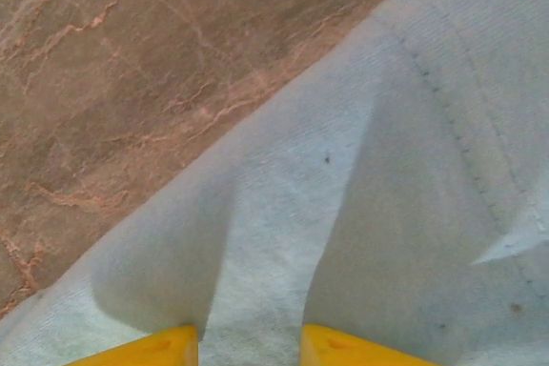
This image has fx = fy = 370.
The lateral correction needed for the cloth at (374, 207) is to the right.
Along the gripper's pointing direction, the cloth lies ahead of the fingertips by 7 mm.
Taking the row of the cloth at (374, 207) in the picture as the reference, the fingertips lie below it.
